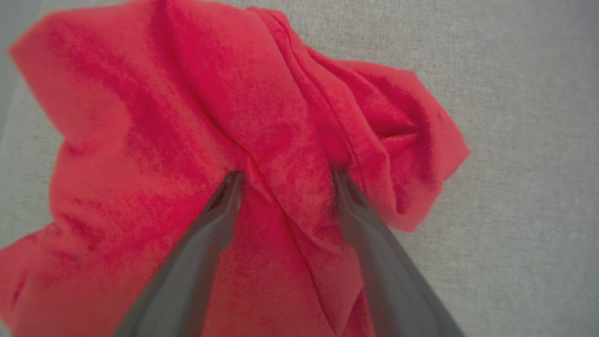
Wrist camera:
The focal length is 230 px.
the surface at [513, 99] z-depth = 14.5 centimetres
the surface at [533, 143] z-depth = 14.1 centimetres
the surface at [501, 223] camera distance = 13.3 centimetres
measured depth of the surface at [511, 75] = 14.8 centimetres
